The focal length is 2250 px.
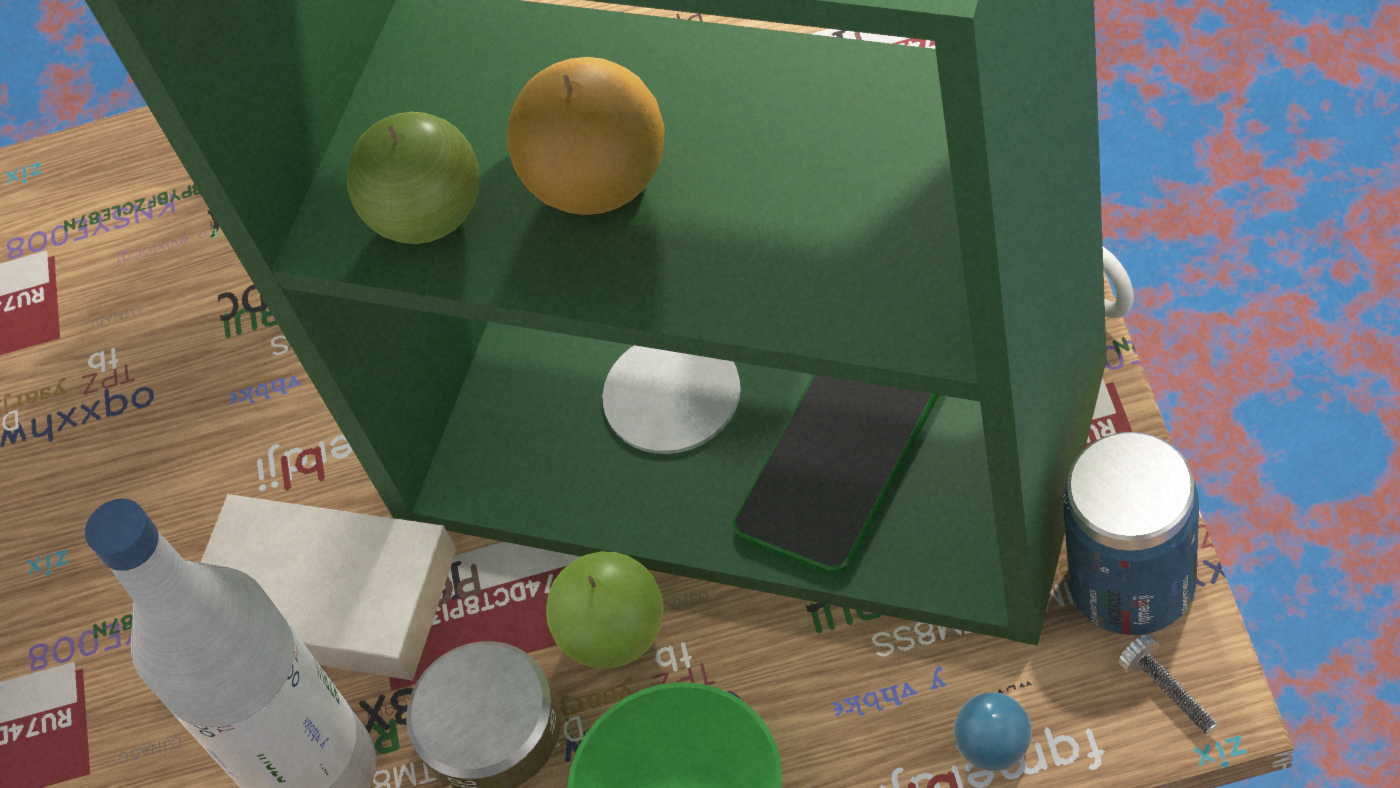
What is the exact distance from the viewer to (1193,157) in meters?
2.513

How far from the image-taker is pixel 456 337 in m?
1.405

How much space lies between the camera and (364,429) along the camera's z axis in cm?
130.0

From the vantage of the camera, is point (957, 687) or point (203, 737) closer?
point (203, 737)

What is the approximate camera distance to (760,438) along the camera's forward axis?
1368 mm

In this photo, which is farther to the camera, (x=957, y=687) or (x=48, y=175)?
(x=48, y=175)

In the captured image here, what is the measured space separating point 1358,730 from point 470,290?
4.256 ft

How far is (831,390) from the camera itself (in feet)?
4.486

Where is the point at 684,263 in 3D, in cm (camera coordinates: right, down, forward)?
(-0.8, -6.5, 112.1)

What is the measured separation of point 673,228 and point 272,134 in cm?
20.9

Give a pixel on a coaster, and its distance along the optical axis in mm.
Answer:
[669, 399], 1389 mm

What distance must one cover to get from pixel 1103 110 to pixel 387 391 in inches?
56.69

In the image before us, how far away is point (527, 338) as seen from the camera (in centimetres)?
143.6

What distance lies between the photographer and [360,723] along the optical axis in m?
1.304

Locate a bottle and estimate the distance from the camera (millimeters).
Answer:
(230,663), 1139 millimeters

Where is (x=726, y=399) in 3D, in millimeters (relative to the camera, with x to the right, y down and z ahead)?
(16, 3, 1382)

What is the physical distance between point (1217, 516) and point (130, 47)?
4.946ft

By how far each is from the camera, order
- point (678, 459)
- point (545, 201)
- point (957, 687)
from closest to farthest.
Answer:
point (545, 201), point (957, 687), point (678, 459)

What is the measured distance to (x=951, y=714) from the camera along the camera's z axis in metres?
1.269
